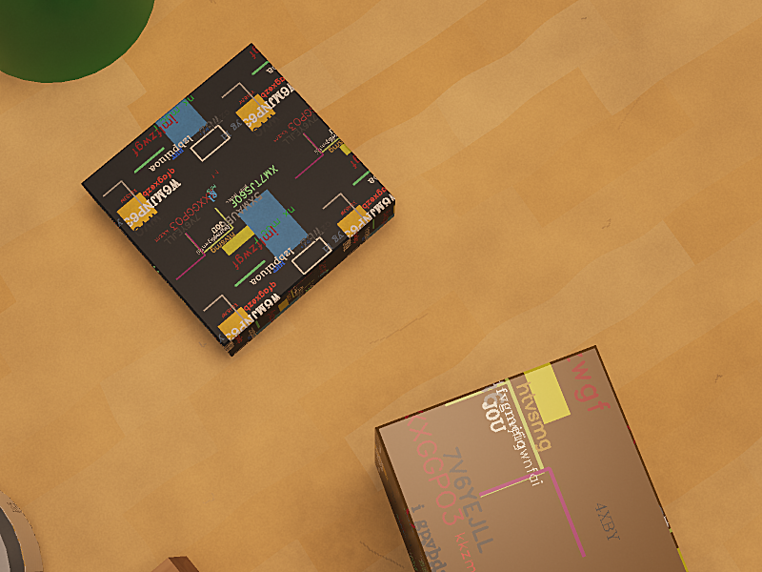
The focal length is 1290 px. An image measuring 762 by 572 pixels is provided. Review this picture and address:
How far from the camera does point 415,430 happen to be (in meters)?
0.343

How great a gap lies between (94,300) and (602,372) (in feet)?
0.789

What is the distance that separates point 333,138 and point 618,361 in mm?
142

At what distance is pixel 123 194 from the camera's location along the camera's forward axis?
19.37 inches

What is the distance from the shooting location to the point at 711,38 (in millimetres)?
535

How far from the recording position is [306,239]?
48.9 centimetres

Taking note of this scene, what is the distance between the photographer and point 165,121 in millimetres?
498

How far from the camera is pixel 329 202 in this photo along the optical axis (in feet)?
1.614

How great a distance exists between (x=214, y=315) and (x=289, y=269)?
3.3 centimetres

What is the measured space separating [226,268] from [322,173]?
0.052 m

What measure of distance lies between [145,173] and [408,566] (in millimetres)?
181

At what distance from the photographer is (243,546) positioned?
1.622 feet

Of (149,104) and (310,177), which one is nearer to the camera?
(310,177)

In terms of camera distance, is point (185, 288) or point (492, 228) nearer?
point (185, 288)

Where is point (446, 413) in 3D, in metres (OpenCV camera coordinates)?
(0.017, 0.034, 0.344)

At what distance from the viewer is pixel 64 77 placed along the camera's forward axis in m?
0.526

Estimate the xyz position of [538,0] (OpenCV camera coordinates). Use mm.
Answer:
(66, -119, 538)

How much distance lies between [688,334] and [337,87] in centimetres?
17.3

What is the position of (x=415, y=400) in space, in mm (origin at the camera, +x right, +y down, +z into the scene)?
(14, 45, 506)

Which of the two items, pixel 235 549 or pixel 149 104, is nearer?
pixel 235 549

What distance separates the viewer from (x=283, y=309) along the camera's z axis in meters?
0.506
